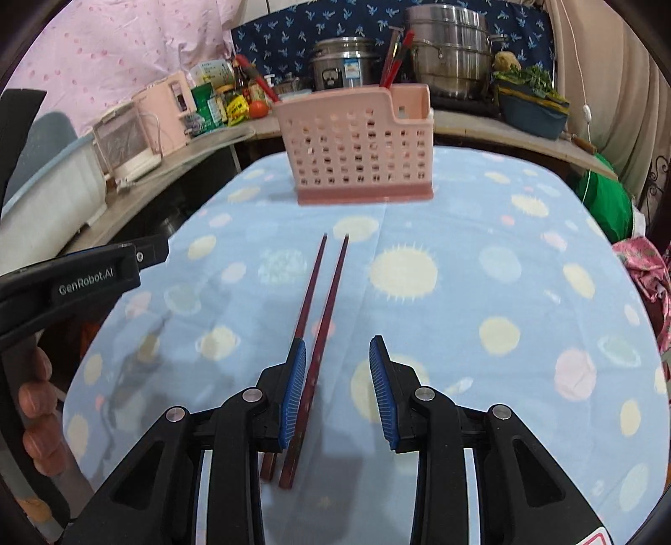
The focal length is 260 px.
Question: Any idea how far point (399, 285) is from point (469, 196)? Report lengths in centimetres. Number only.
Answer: 19.3

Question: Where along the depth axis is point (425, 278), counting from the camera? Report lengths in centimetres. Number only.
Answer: 22.1

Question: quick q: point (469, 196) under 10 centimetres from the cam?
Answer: No

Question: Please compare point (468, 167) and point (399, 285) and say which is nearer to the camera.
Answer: point (399, 285)

